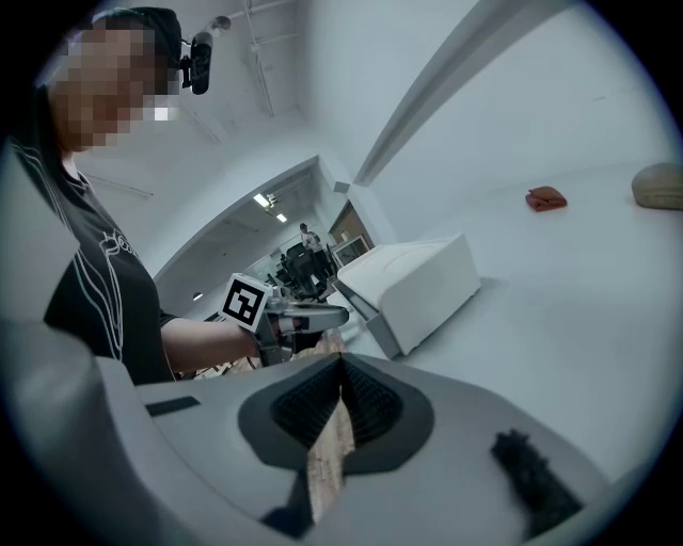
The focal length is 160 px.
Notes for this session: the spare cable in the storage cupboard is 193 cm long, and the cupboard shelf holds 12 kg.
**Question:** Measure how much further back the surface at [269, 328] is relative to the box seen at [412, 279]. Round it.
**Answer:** 2 inches

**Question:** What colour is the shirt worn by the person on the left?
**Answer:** The shirt is black with white markings.

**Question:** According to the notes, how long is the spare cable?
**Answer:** 193 cm

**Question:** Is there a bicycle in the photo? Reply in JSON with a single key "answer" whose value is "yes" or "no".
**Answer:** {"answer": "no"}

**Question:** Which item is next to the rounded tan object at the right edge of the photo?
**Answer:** A small reddish-brown object

